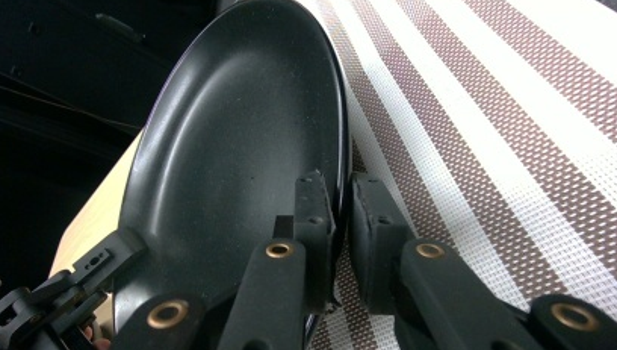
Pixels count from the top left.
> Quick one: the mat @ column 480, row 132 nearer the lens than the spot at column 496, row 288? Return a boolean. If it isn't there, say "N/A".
false
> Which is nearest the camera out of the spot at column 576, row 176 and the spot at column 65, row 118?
the spot at column 576, row 176
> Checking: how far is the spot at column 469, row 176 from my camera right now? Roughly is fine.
approx. 5 in
